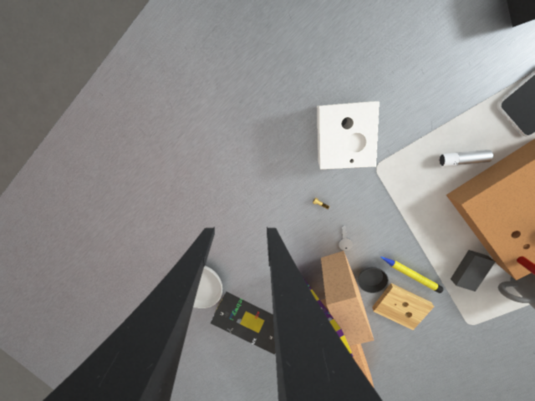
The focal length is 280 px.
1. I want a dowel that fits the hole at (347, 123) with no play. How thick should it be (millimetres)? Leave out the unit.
18
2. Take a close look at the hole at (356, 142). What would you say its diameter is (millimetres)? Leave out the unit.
30
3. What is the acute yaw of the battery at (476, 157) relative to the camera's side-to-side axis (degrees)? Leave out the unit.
7
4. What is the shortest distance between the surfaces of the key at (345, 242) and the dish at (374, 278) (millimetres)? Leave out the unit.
49
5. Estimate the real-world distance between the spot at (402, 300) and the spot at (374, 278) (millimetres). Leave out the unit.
71
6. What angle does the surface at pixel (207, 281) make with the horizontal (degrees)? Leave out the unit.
0
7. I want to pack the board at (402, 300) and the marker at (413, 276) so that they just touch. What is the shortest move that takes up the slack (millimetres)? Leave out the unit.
29
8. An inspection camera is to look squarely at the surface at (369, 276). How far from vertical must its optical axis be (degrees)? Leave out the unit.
0
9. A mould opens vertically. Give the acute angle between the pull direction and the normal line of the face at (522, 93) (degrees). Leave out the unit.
0
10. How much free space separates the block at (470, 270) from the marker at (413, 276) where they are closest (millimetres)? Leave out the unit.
21
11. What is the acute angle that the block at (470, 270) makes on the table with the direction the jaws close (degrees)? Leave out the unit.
75
